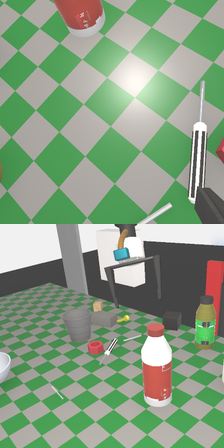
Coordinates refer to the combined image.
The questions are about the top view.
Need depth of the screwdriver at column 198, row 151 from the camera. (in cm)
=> 20.6 centimeters
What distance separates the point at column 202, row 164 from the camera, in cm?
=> 20.1 centimeters
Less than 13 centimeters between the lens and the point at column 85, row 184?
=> no
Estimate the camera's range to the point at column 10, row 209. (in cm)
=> 23.2 centimeters
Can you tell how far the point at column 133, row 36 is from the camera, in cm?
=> 27.3 centimeters
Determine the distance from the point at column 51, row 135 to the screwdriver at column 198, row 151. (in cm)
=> 16.5 centimeters
